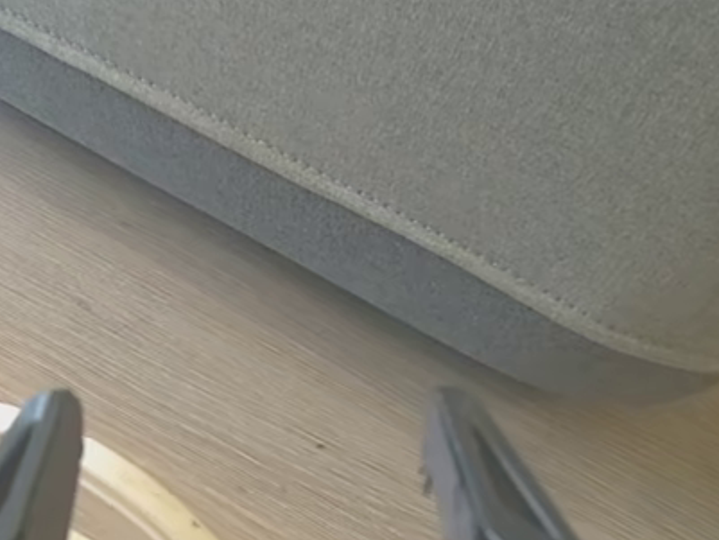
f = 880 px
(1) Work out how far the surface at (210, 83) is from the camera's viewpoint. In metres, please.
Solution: Around 0.382 metres.
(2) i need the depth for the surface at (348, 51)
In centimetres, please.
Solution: Around 34.6 centimetres.
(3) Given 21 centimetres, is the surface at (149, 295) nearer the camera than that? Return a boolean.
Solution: False
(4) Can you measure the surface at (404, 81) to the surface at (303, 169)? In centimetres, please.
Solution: Around 7.0 centimetres.
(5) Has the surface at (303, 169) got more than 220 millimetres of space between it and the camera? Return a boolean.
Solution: True
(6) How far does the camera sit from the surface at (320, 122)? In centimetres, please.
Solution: Around 37.2 centimetres.
